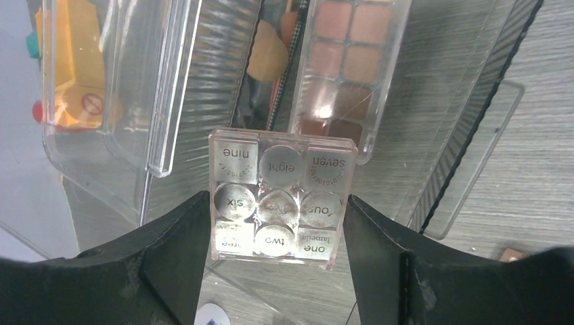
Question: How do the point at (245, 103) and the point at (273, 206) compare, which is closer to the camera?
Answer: point at (273, 206)

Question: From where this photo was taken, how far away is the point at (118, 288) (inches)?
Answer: 2.4

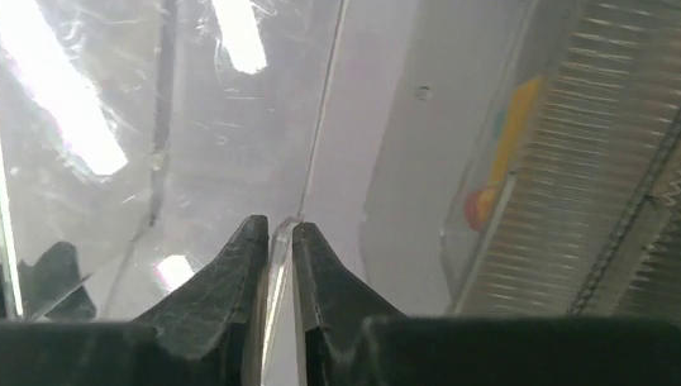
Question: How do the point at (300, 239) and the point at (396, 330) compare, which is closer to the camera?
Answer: point at (396, 330)

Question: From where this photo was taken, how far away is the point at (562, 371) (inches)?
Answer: 1.3

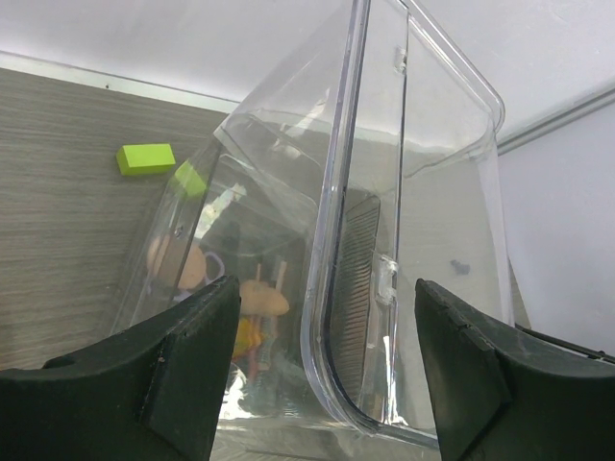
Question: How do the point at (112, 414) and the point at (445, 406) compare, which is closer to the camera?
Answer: point at (112, 414)

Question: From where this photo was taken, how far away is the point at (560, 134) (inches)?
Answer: 34.8

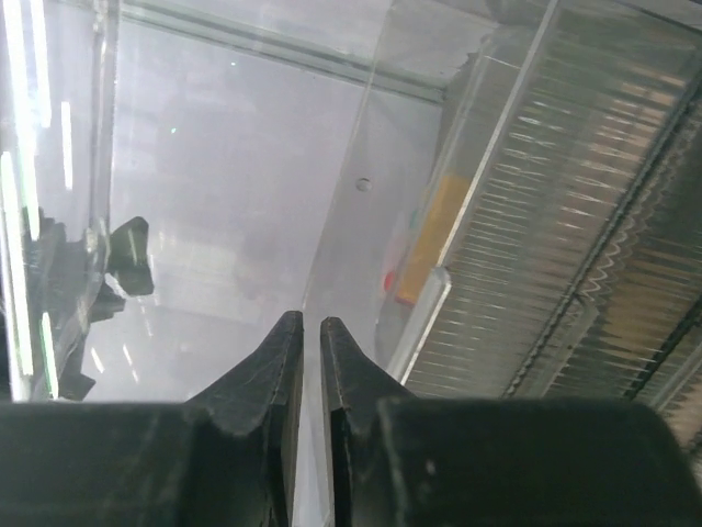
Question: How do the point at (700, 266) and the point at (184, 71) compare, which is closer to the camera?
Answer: point at (700, 266)

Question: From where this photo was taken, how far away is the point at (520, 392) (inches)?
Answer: 7.3

